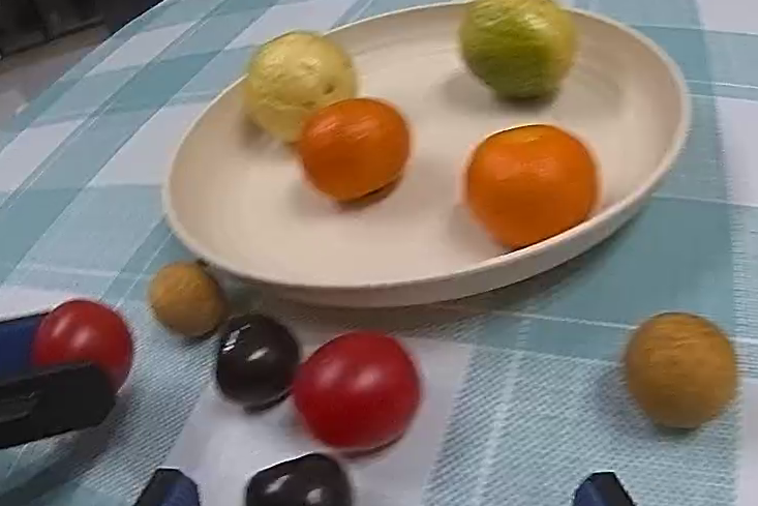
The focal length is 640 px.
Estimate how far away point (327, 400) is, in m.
0.147
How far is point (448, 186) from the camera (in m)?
0.224
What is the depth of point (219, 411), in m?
0.182
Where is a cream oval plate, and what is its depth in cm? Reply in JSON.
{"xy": [241, 204], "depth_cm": 24.4}
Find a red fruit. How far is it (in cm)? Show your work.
Location: (356, 391)
Endpoints: (303, 420), (415, 364)
Span in the image = √((415 − 303)² + (420 − 364)²) = 125 px
True span ≈ 3.0 cm
Distance = focal length × true span / span in the image = 640 × 3.0 / 125 = 15.4 cm
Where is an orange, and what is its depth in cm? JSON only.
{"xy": [535, 180], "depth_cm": 17.3}
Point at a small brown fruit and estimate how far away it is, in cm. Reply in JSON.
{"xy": [677, 358], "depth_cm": 13.0}
